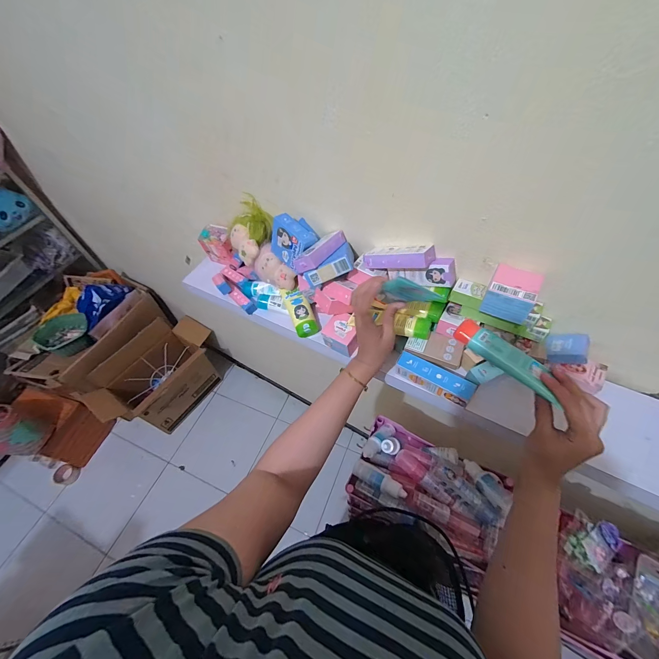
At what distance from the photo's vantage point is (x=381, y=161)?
21.77 inches

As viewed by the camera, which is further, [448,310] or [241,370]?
[241,370]

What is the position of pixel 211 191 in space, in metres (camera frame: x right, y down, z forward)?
(-0.557, -0.654, 1.418)

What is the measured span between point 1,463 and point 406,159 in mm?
2023

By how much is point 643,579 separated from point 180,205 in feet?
5.935

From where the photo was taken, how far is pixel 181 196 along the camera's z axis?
1360mm

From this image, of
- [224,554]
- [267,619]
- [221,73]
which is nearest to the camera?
[267,619]

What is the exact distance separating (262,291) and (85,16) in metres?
1.239

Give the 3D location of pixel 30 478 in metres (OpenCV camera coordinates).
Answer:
(-1.407, 0.701, 1.411)

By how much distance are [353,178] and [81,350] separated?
4.475 feet

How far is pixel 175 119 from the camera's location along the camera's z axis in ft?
3.871

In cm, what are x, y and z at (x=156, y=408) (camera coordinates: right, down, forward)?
(-77.6, 35.5, 134.6)

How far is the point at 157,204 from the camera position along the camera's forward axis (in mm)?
1366

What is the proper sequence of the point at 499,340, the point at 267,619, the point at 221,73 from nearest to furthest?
the point at 267,619
the point at 499,340
the point at 221,73

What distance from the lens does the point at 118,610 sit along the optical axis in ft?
0.581

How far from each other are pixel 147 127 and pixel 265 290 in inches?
41.39

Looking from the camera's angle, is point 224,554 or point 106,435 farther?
point 106,435

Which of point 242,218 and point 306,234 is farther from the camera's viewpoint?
point 242,218

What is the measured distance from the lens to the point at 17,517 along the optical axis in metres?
1.392

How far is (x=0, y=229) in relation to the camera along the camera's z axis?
119.3 centimetres

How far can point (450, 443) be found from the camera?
91.5 centimetres

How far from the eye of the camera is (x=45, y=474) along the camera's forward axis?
1.446 m

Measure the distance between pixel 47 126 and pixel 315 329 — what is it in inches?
54.40
